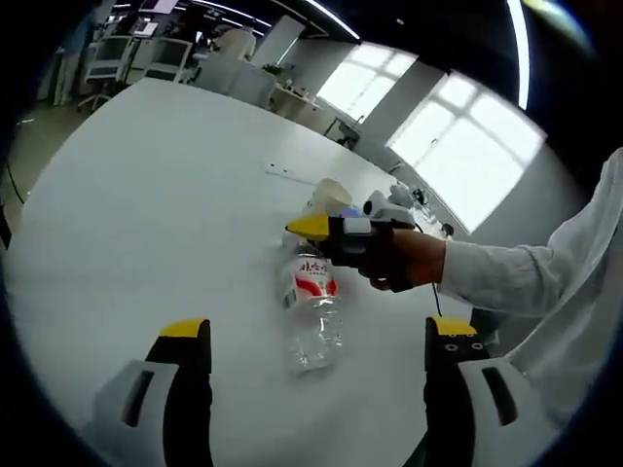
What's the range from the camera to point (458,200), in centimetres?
203.7
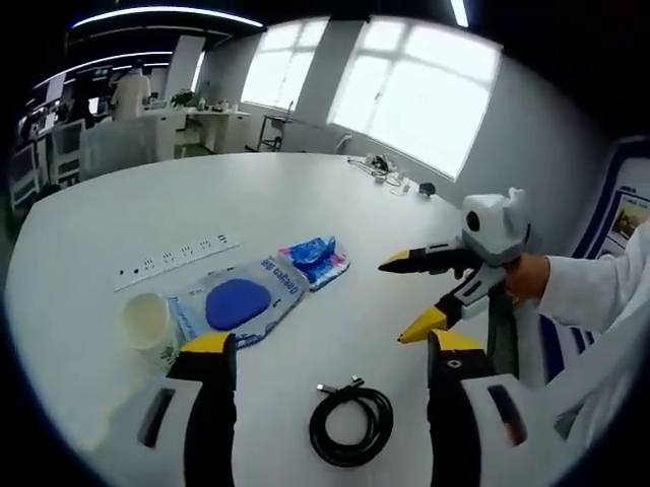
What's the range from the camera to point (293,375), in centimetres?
23.8
